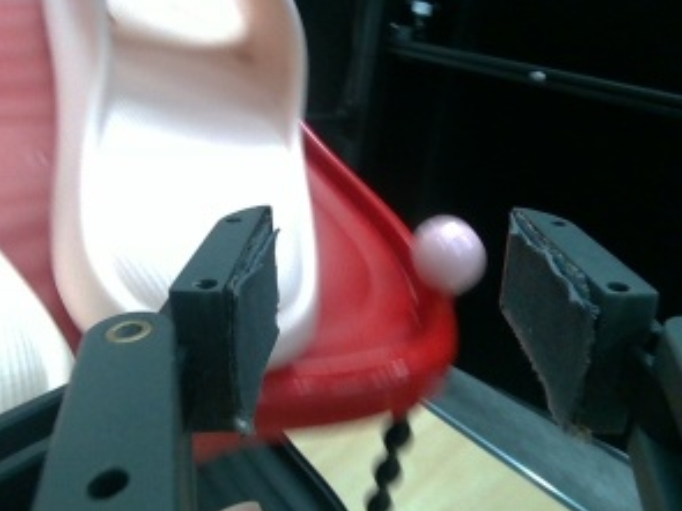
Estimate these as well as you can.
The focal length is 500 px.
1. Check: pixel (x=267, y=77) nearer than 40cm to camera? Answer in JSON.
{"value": true}
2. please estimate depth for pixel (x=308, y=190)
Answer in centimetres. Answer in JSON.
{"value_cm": 24.5}
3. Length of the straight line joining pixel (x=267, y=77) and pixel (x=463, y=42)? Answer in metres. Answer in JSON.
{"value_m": 1.147}
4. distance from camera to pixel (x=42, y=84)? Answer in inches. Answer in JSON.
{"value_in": 8.8}
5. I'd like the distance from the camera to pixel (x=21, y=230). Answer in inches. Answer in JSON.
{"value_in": 7.1}
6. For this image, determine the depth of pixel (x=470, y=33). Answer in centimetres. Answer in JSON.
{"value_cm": 123.7}
